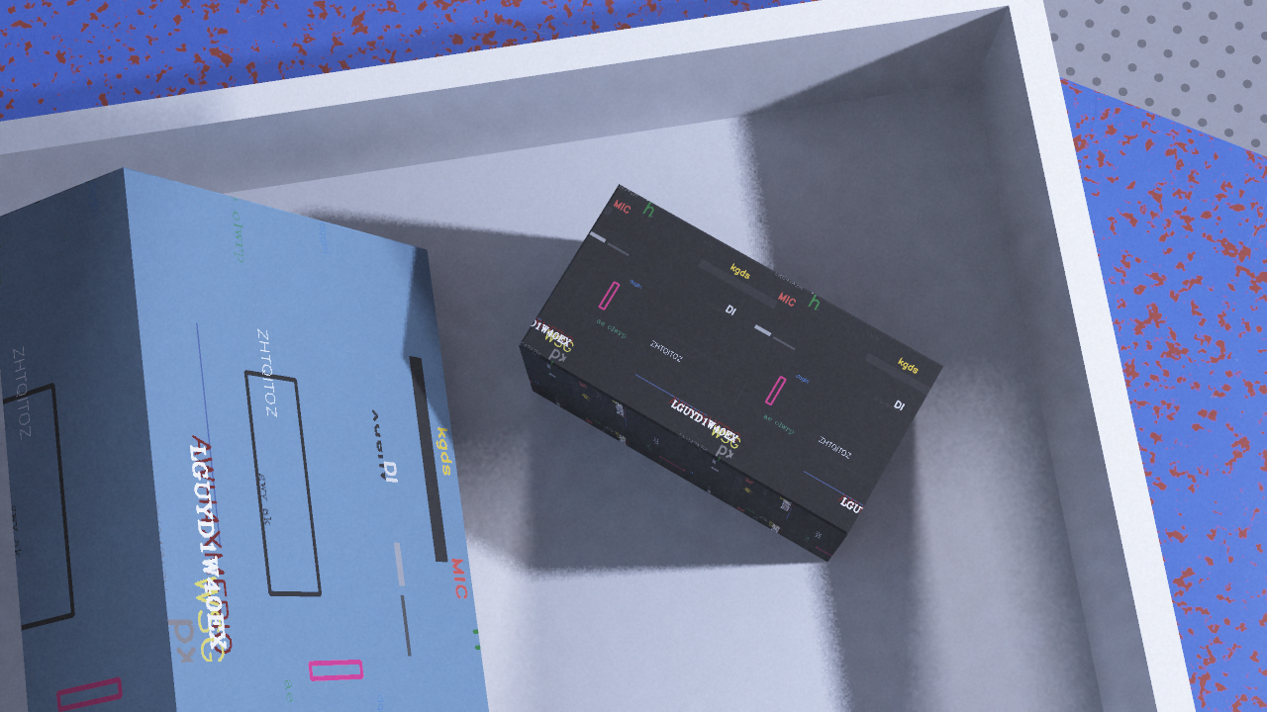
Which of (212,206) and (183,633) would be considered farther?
(212,206)

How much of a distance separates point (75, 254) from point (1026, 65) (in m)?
0.315

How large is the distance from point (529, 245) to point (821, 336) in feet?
0.444

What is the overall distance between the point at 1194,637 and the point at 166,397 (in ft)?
1.203

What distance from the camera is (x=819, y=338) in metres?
0.628

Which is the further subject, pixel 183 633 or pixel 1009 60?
pixel 1009 60

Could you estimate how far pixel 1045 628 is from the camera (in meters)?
0.680

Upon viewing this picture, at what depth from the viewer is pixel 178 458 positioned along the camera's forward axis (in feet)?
1.802

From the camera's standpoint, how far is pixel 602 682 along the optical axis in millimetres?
678

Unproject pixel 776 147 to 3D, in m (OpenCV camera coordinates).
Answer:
(0.053, -0.078, 0.721)

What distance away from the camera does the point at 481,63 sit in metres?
0.653

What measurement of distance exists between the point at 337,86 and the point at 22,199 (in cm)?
13.1

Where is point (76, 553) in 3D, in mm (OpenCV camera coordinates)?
(-159, 56, 551)

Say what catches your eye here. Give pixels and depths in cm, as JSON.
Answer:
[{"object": "box", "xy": [726, 372], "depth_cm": 62.6}]

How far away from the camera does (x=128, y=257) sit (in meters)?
0.554

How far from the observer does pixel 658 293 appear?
24.90 inches

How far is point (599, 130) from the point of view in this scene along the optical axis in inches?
28.13

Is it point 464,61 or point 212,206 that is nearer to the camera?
point 212,206
